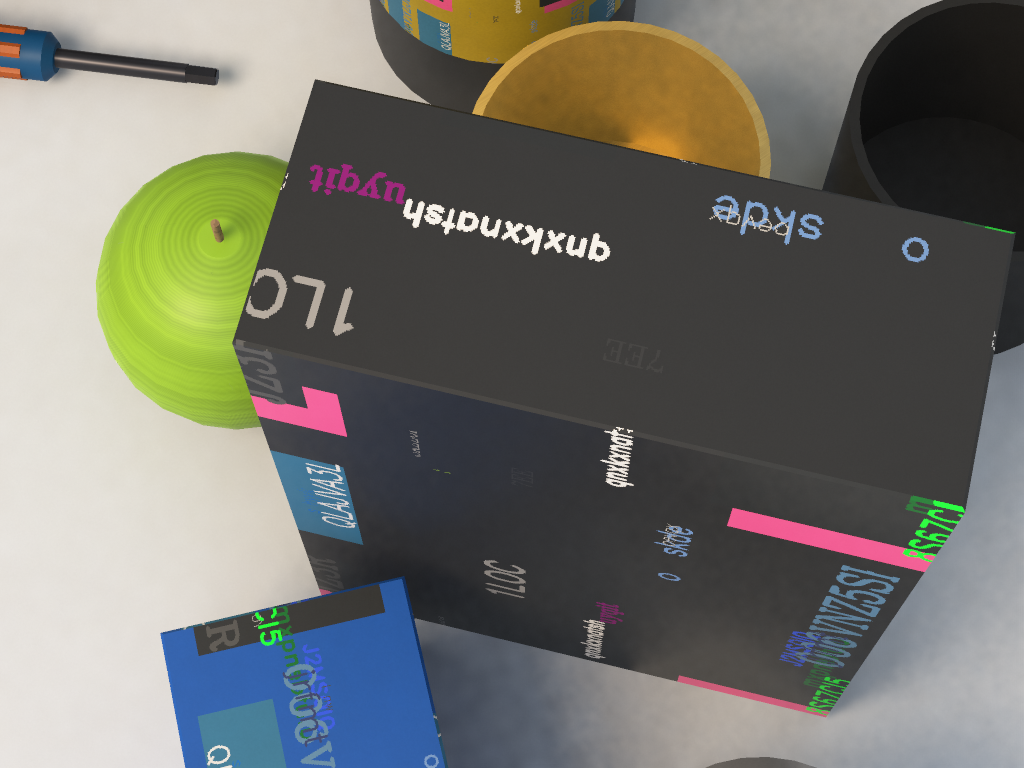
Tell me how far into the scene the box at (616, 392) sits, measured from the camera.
43.6 centimetres
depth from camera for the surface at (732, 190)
45.2 centimetres
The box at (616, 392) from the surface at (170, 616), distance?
24.5 centimetres
